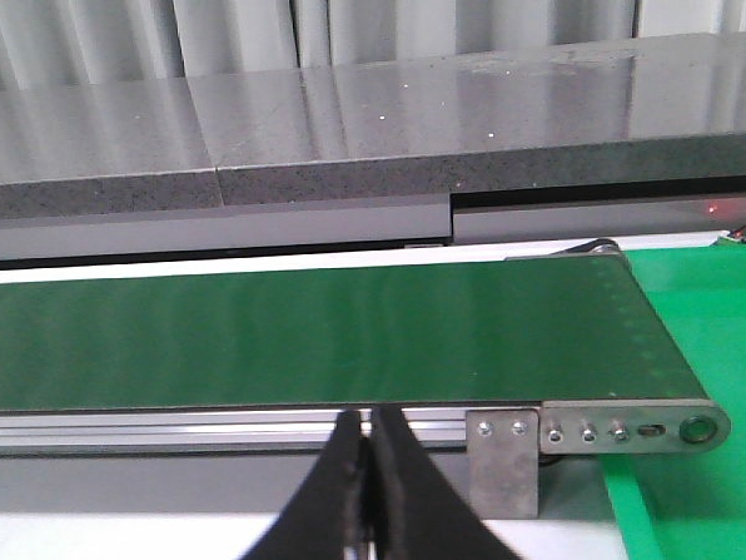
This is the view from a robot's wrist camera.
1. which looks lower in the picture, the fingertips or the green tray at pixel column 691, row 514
the green tray at pixel column 691, row 514
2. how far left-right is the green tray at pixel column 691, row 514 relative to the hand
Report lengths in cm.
15.7 cm right
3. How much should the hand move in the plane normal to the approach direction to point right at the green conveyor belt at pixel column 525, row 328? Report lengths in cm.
8.8 cm right, 7.1 cm down
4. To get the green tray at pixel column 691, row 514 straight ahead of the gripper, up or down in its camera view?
down
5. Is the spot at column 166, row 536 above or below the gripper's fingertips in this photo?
below
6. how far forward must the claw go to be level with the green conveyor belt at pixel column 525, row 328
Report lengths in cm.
21.4 cm
